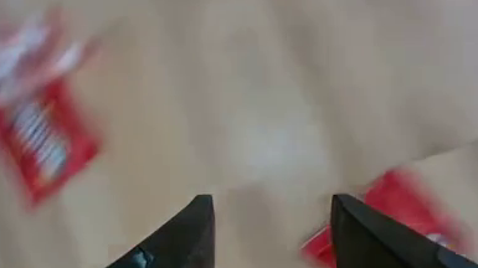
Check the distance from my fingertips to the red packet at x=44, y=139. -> ~8.5 in
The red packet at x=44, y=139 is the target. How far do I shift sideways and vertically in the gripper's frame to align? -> left 5.7 in, down 1.3 in
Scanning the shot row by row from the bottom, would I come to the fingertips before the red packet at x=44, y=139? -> yes
